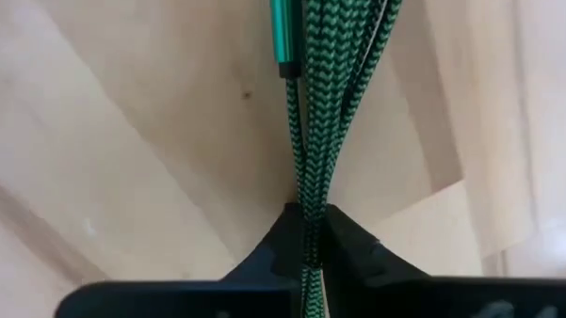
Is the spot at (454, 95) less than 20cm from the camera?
yes
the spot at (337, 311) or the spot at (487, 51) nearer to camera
spot at (337, 311)
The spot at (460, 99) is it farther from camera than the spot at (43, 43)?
yes
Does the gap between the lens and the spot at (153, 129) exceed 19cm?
no
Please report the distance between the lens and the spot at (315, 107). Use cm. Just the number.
8.9
